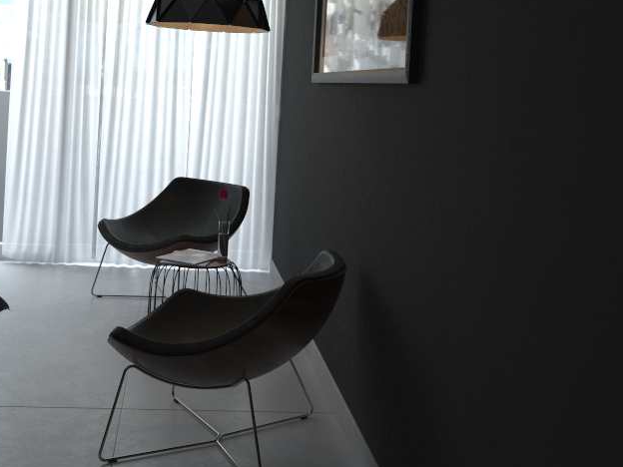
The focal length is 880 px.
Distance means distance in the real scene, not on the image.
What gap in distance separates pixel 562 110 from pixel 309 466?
1922 mm

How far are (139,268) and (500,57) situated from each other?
4500mm

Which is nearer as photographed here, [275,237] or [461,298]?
[461,298]

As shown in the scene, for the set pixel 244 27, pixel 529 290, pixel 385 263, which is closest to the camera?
pixel 529 290

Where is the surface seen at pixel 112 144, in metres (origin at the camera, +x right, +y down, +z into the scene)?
(-1.36, -0.61, 5.96)

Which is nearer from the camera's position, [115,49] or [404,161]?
[404,161]

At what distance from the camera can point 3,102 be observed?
5.95 metres

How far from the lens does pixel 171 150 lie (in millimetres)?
6014

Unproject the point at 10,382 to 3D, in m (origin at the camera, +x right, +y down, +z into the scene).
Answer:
(-1.26, 0.62, 3.77)

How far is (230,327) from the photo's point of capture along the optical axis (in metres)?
3.53

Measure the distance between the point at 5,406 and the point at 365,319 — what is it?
1457 mm

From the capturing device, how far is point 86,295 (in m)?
5.27

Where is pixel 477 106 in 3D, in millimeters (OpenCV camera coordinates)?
(395, -301, 2090)

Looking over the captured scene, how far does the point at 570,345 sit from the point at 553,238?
20 cm

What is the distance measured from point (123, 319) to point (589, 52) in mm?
3709

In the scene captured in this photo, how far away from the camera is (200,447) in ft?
10.7

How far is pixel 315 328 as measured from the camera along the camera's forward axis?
3094mm

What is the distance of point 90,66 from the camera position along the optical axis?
5880 mm

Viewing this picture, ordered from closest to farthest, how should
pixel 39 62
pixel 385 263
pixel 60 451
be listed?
pixel 385 263
pixel 60 451
pixel 39 62

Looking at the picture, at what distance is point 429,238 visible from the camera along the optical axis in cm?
246

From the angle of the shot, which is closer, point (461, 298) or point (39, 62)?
point (461, 298)

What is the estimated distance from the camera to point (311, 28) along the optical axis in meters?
4.81

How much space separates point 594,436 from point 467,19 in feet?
3.53
